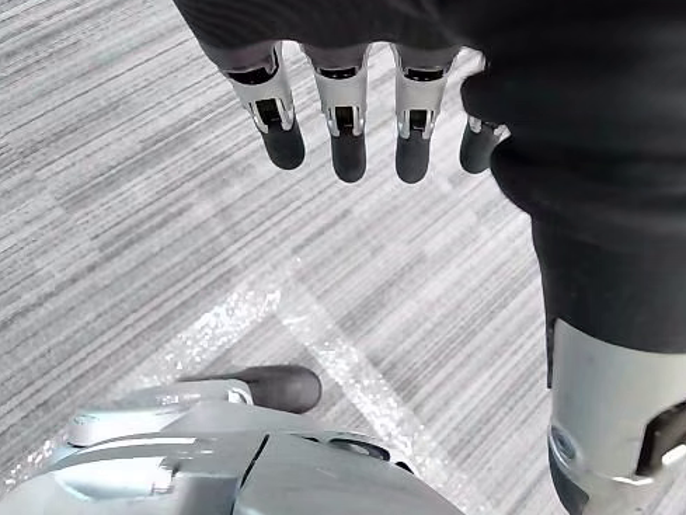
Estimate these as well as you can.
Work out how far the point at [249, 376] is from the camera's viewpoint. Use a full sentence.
The point at [249, 376] lies at roughly 0.534 meters from the camera.
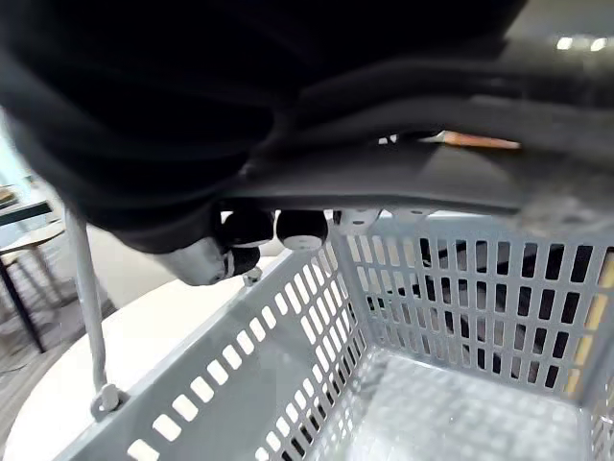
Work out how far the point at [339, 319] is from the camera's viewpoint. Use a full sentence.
The point at [339, 319] lies at roughly 0.323 meters from the camera.
